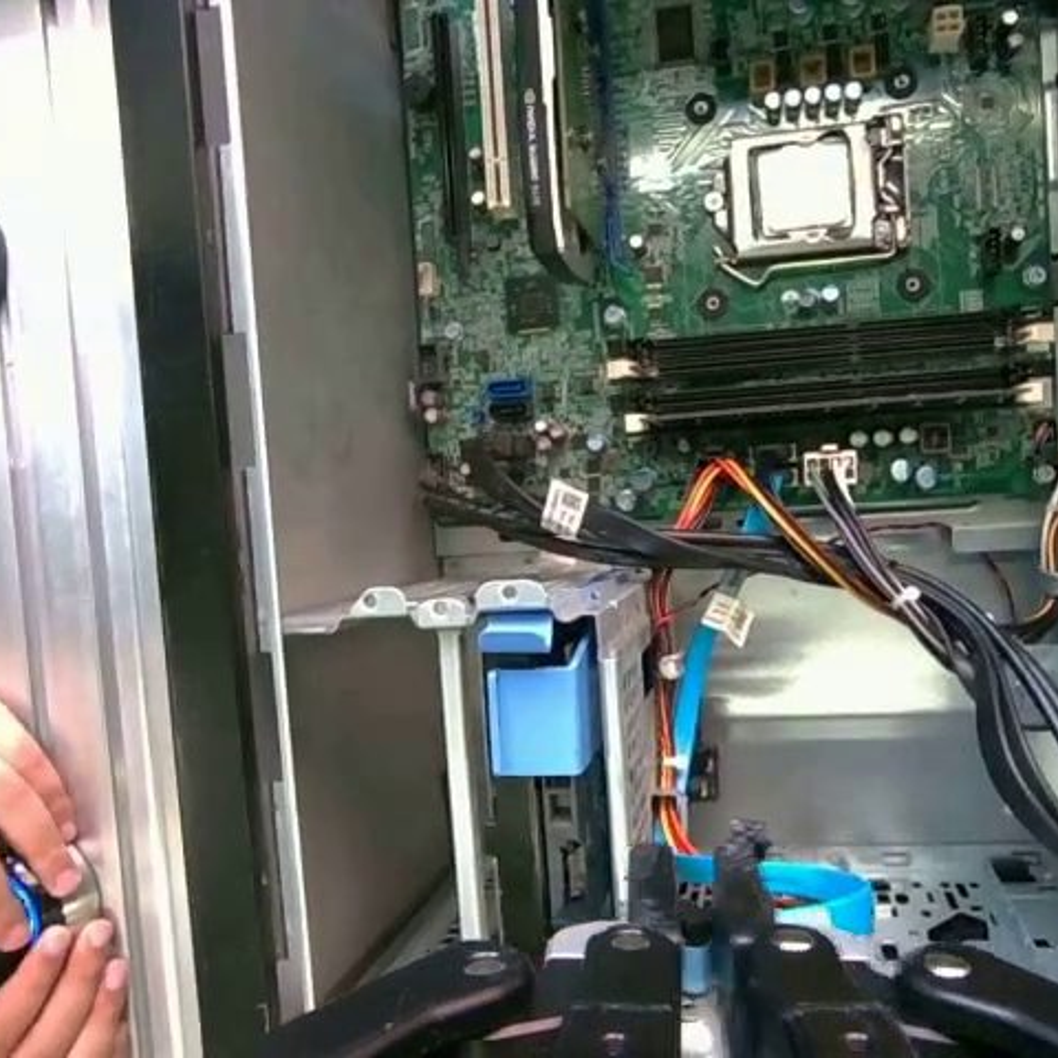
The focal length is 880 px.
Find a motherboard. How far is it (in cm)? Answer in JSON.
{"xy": [741, 230], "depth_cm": 33.2}
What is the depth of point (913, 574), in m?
0.29
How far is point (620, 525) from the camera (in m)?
0.28
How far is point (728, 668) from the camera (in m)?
0.36
